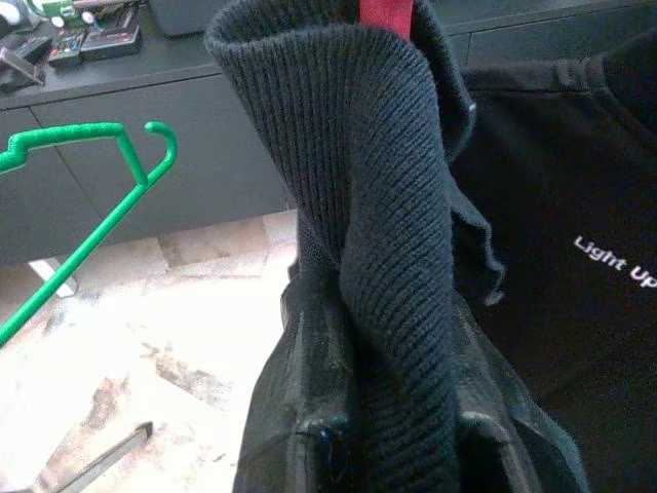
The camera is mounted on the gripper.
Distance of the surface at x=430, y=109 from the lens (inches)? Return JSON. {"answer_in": 2.4}
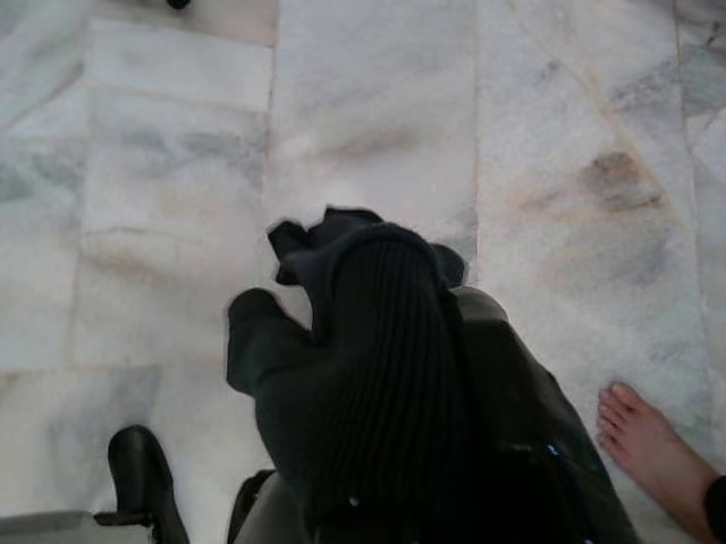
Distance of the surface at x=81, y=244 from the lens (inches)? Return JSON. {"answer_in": 27.1}
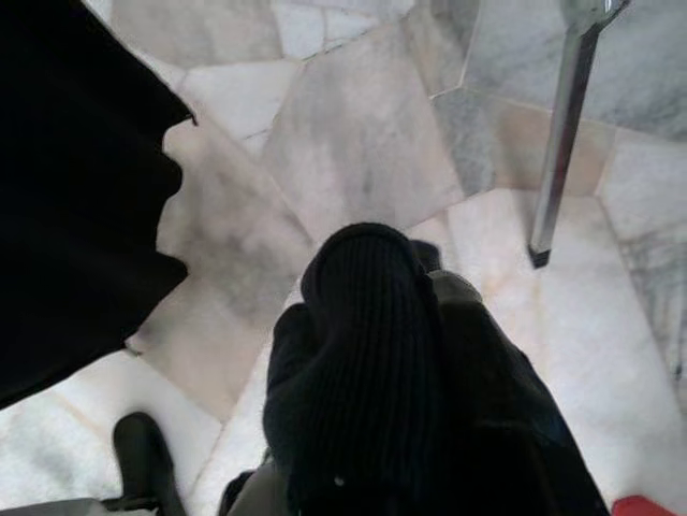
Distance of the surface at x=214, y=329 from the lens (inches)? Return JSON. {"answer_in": 25.0}
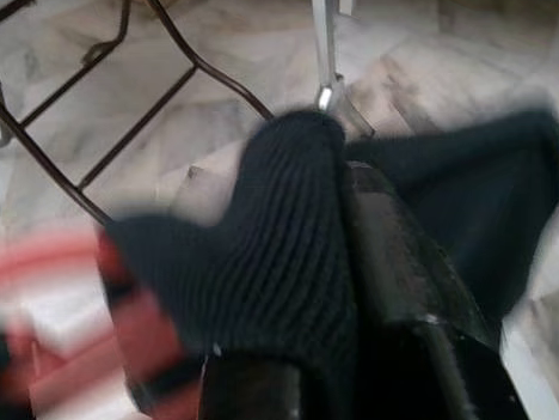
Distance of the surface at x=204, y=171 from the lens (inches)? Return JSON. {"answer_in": 42.3}
